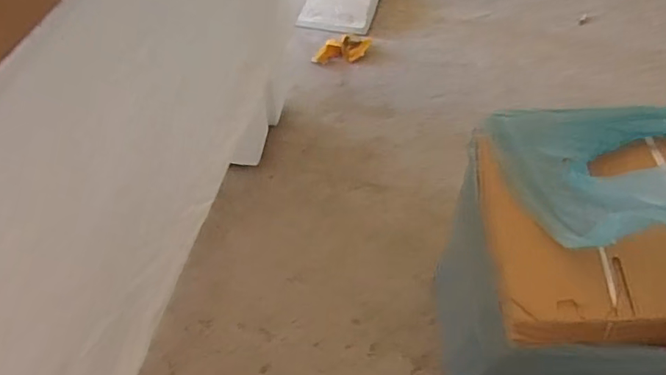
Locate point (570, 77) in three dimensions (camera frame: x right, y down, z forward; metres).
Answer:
(0.660, -0.306, 1.488)

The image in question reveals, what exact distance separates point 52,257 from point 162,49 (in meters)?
0.286

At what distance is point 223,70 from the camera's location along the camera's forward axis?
886 millimetres

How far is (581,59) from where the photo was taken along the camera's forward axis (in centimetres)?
155.4

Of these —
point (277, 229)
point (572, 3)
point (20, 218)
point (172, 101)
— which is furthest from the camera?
point (572, 3)

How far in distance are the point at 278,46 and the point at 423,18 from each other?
2.851 ft

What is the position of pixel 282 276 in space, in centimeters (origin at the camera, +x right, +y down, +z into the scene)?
(-10.8, 18.9, 114.2)

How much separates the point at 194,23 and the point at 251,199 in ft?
1.848

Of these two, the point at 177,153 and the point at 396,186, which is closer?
the point at 177,153

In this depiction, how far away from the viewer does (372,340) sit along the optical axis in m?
1.037

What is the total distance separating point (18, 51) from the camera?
1.420ft

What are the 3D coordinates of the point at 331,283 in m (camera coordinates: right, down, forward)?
(-0.002, 0.202, 1.126)

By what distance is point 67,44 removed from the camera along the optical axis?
49.1 cm

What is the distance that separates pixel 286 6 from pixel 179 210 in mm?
574

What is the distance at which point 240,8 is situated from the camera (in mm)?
895

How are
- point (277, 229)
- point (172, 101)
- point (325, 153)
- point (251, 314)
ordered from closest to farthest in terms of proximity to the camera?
point (172, 101) < point (251, 314) < point (277, 229) < point (325, 153)

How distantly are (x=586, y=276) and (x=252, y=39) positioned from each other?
0.726m

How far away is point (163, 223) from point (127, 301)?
0.121m

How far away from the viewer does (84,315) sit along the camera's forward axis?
61.6 cm

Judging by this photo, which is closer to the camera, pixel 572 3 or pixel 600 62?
pixel 600 62

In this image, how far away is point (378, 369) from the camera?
100.2cm

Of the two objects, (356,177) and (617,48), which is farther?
(617,48)

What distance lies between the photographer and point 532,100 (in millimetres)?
1408
